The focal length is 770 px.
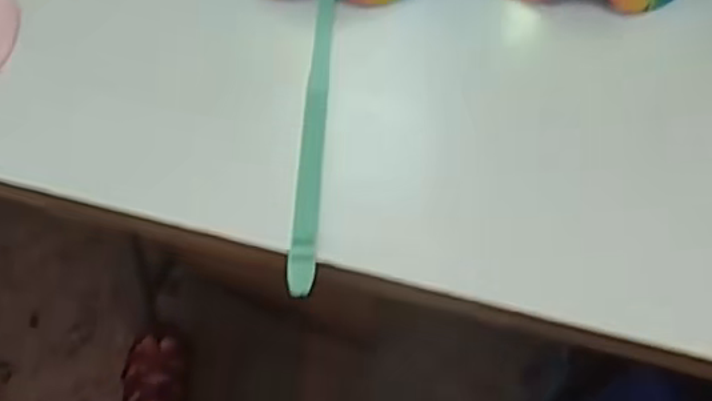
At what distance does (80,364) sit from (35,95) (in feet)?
2.35

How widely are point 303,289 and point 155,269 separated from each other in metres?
0.70

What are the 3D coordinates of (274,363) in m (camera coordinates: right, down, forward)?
(-0.112, 0.223, 1.041)

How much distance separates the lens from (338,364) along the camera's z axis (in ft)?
3.45

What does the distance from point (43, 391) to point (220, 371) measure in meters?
0.28

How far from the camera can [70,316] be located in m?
1.18

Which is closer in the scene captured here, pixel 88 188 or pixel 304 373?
pixel 88 188

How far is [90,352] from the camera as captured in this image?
1.14 m

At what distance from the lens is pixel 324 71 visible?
0.42 metres

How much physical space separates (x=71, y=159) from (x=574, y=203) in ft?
1.13

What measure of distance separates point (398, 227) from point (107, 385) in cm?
76.3

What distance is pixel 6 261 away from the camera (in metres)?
1.26

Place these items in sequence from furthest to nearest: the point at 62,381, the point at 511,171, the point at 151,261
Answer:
the point at 62,381, the point at 151,261, the point at 511,171

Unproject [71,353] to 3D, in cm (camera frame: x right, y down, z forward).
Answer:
(-42.9, 23.1, 113.5)

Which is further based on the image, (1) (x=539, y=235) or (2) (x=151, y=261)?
(2) (x=151, y=261)

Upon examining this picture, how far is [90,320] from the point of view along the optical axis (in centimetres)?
116.8

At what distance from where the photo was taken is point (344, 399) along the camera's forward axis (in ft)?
3.42

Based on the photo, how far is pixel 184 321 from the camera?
3.461 ft

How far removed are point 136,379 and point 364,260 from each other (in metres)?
0.64

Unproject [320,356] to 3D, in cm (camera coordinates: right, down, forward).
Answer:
(-4.9, 21.5, 105.1)

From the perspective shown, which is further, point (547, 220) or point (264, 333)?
point (264, 333)

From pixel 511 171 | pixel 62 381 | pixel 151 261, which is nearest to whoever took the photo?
pixel 511 171

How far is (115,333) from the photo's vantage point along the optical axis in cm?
115.4
